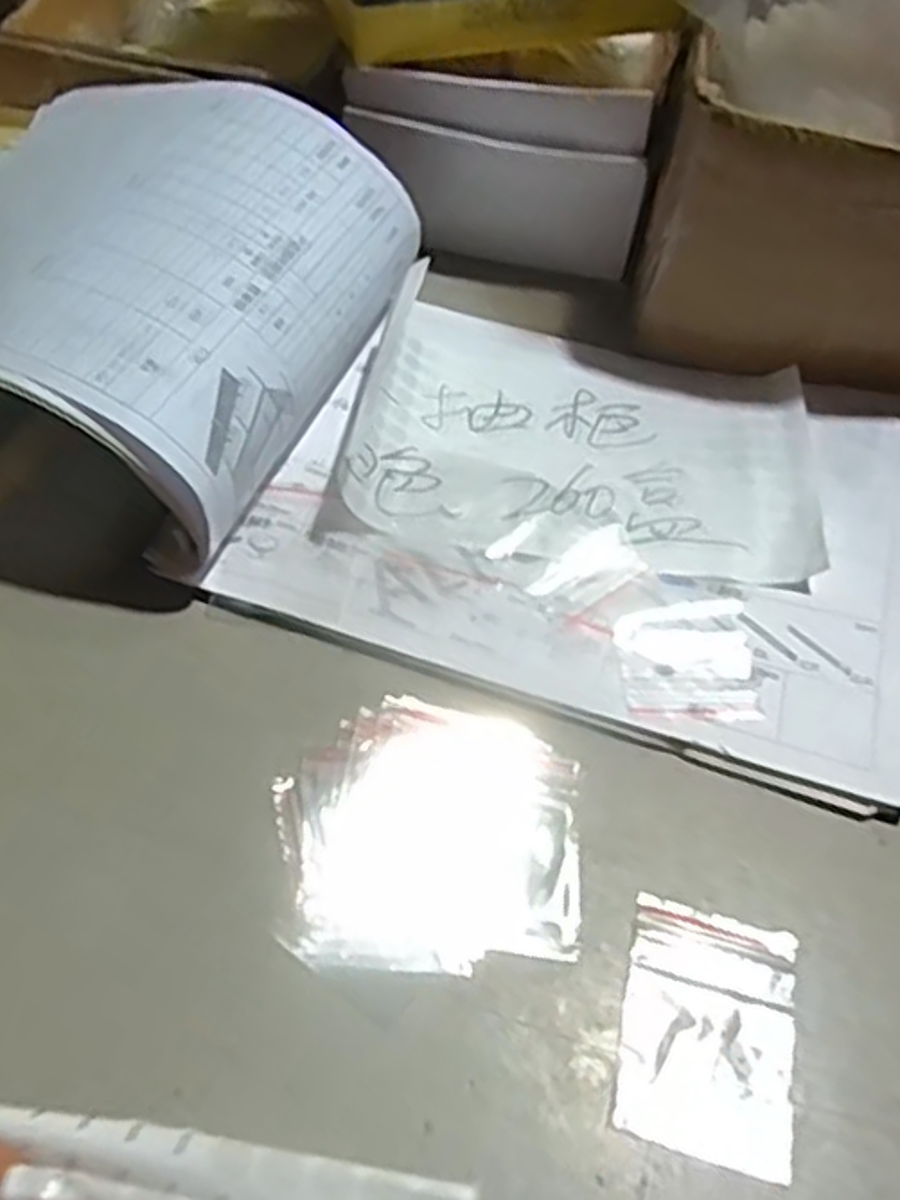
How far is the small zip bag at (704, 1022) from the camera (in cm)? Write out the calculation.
Edge pixels: (708, 913), (709, 1165)
Physical size: about 7.3 cm
Size in the image = sqrt((709 - 708)^2 + (1165 - 913)^2) = 252 px
Focal length: about 1040 px
Distance = focal length * physical size / size in the image = 1040 * 7.3 / 252 = 30.1 cm
